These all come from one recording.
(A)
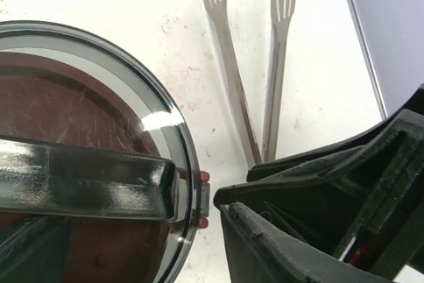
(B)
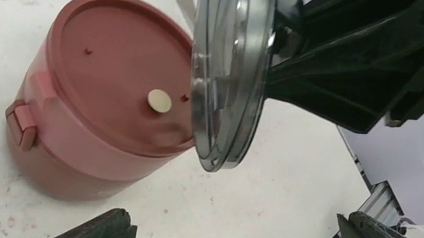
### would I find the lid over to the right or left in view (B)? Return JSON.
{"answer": "left"}

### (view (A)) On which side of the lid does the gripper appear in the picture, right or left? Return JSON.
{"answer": "right"}

